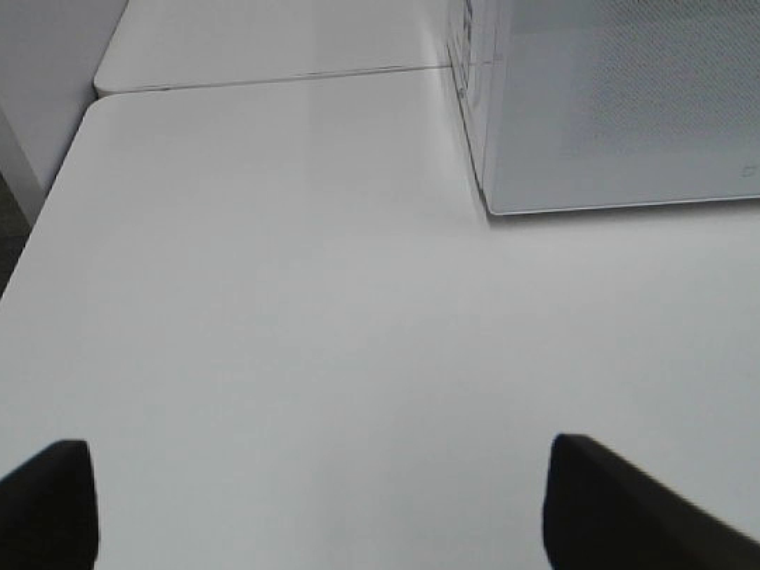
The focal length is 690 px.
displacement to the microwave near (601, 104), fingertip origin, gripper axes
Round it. right by 0.18 m, then up by 0.04 m, then forward by 0.34 m
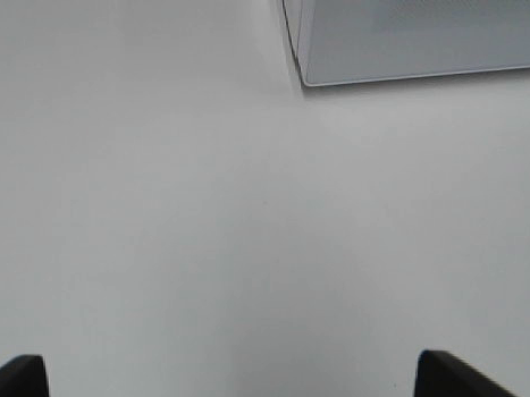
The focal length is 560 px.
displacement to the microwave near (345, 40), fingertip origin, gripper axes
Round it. right by 0.08 m, then up by 0.07 m, then forward by 0.29 m
